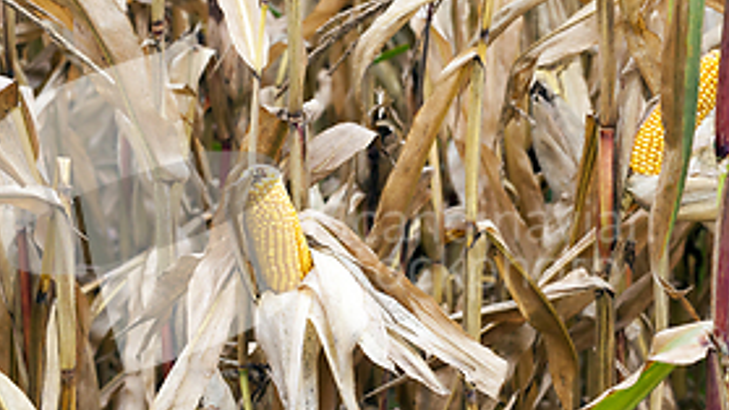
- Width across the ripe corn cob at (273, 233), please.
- approx. 1.6 inches
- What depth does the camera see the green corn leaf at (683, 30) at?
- approx. 36.6 inches
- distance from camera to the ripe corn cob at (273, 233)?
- approx. 41.8 inches
